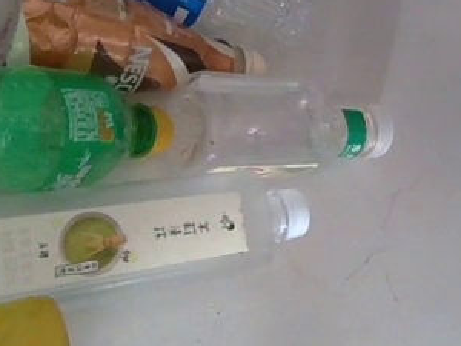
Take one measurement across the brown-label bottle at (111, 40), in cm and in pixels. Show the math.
Actual size ≈ 14.1 cm
Edge pixels: (8, 14), (242, 73)
Size in the image = √((242 - 8)² + (73 - 14)²) = 241 px
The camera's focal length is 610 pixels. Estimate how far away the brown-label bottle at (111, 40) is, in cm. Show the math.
Distance = focal length · actual size / size in the image = 610 · 14.1 / 241 = 35.7 cm
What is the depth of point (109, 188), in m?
0.301
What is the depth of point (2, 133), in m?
0.253
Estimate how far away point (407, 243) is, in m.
0.453
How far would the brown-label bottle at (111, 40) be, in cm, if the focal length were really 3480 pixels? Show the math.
Distance = focal length · actual size / size in the image = 3480 · 14.1 / 241 = 203.6 cm
